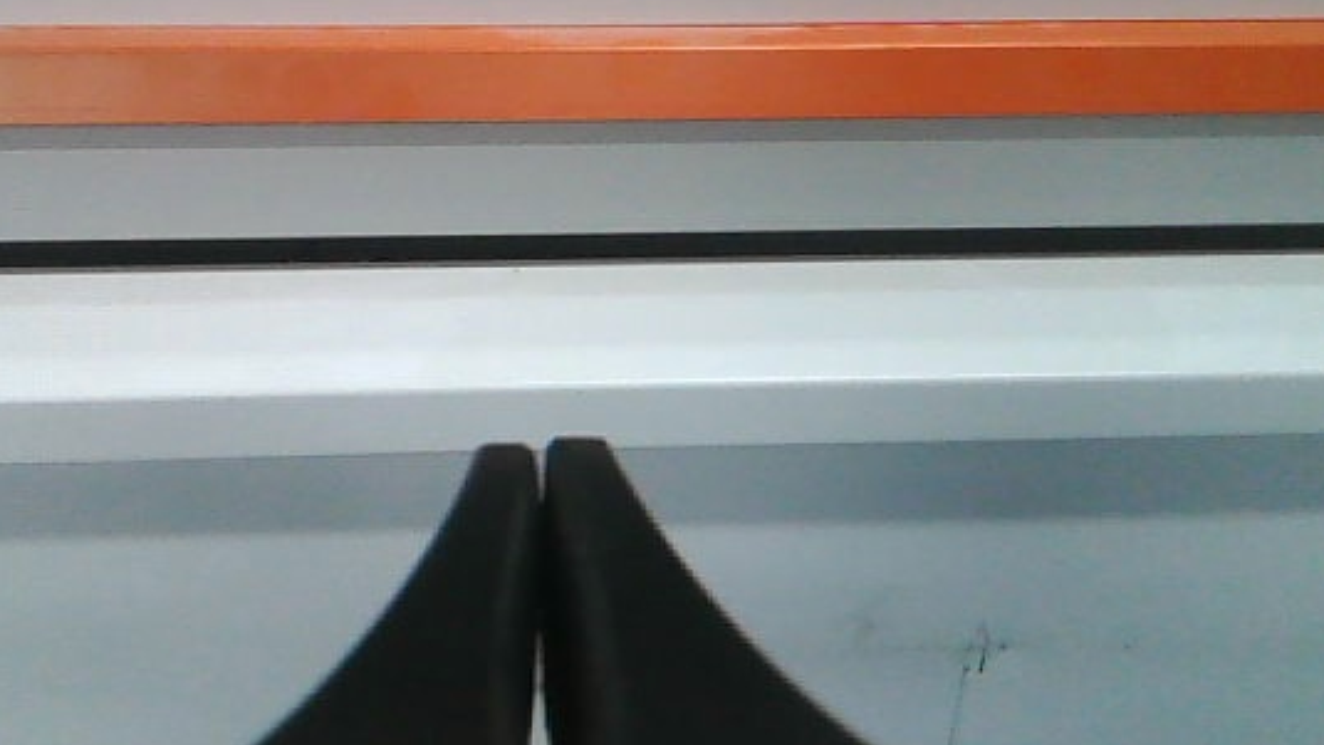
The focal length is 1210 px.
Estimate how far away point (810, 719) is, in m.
0.07
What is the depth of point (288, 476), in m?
0.32
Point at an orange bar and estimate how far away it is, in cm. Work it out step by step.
Location: (1030, 68)
Opposite edges: (566, 27), (566, 119)
Span in pixels = 119 - 27 = 92 px
True span ~ 2.5 cm
Depth = focal length * true span / span in pixels = 1210 * 2.5 / 92 = 32.9 cm
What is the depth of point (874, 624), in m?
0.36
